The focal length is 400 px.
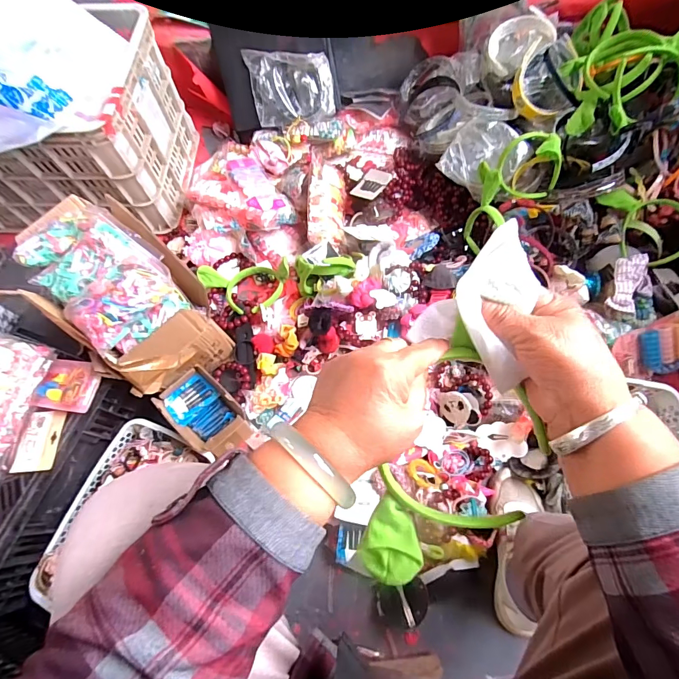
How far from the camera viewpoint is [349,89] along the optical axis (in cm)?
108.0

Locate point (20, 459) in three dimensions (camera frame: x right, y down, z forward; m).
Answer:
(-0.473, 0.177, 0.591)

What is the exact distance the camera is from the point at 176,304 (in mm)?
620

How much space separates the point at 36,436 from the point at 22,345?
14.0 cm

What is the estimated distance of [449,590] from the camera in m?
0.673

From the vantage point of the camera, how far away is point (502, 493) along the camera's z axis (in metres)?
0.685

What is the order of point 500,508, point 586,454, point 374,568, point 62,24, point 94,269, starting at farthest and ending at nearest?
point 62,24 → point 500,508 → point 94,269 → point 374,568 → point 586,454

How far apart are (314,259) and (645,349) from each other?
2.162ft

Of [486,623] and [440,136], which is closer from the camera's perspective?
[486,623]

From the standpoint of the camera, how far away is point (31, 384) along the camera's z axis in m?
0.588

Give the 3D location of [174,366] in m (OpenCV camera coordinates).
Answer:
(-0.268, 0.045, 0.649)

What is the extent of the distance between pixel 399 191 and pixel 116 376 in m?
0.710

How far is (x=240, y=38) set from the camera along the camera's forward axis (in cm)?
93.6

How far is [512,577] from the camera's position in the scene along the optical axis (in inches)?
23.31

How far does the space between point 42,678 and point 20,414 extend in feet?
1.620

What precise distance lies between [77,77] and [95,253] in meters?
0.369

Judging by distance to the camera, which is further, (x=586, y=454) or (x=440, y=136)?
(x=440, y=136)

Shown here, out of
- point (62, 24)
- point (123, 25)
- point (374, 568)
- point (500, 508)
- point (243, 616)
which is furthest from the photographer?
point (123, 25)

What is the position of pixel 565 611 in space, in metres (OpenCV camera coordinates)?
(0.200, 0.240, 0.352)

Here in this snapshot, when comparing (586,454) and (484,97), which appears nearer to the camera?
(586,454)

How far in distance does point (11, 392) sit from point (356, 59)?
3.492 ft

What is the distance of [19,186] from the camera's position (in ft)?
2.744

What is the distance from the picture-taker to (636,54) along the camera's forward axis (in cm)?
72.3
